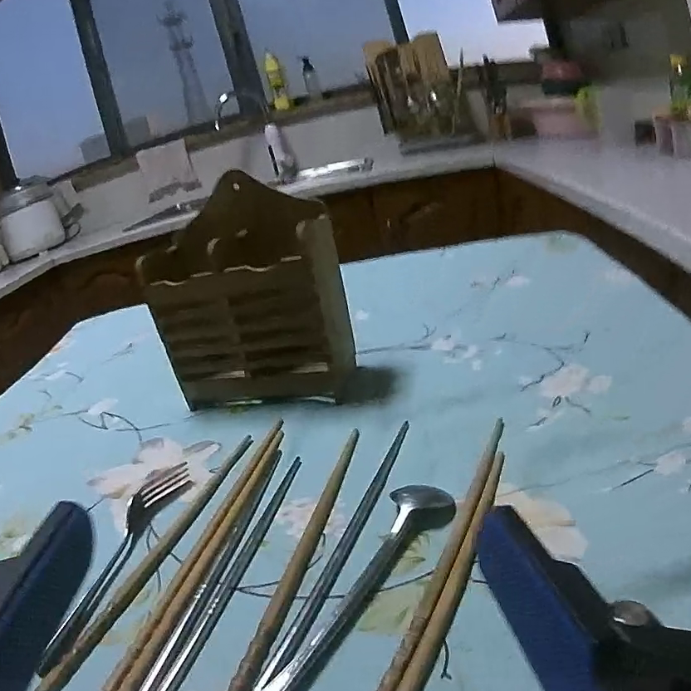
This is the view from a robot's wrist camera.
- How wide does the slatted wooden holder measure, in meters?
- 0.159 metres.
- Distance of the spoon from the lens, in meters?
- 0.255 metres.
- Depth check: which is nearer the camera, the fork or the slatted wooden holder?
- The fork.
